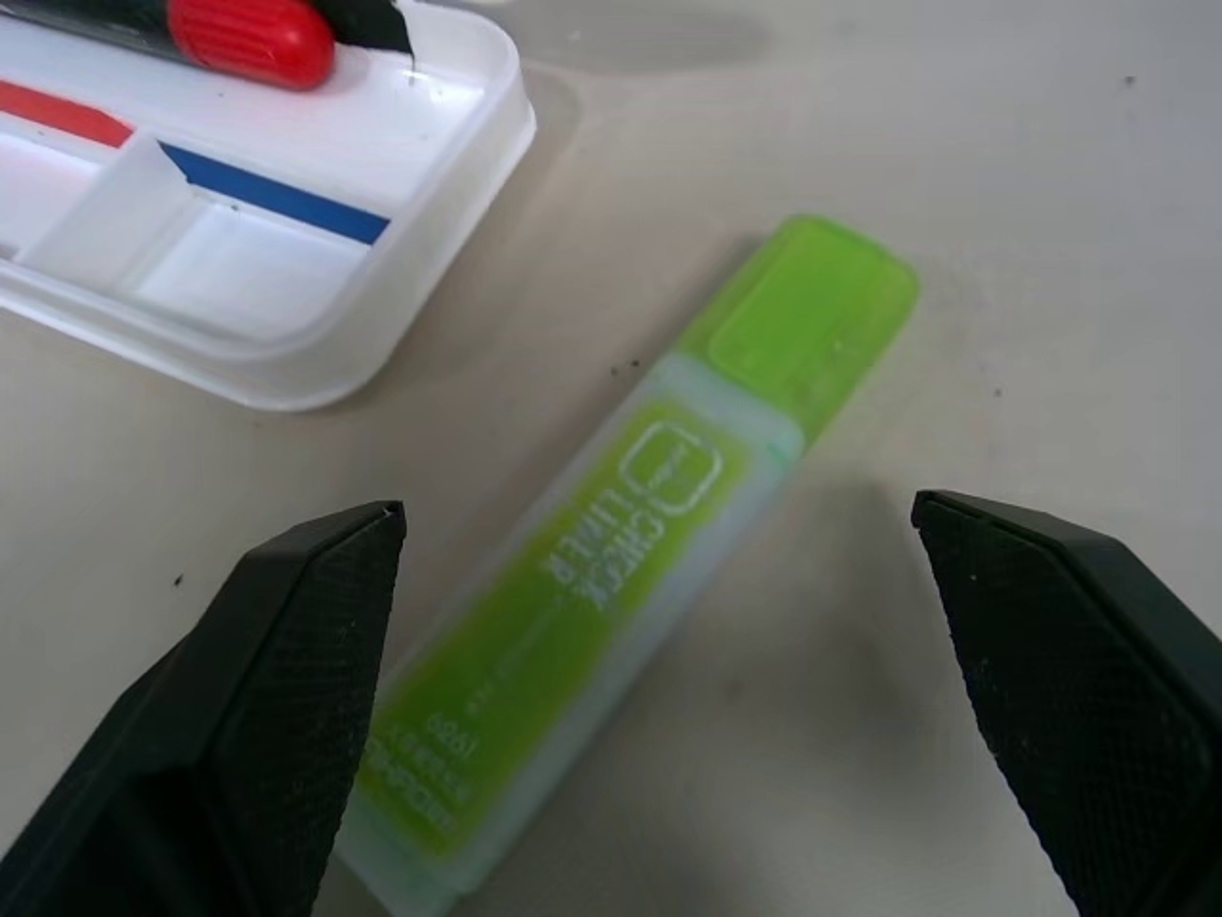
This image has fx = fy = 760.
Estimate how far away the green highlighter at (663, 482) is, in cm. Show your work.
Real size ~ 11.1 cm
Edge pixels: (362, 879), (854, 231)
Apparent size = sqrt((854 - 362)**2 + (879 - 231)**2) = 814 px
Depth = focal length * real size / apparent size = 760 * 11.1 / 814 = 10.4 cm
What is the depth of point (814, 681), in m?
0.101
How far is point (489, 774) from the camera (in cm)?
8.7
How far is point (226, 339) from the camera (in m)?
0.133
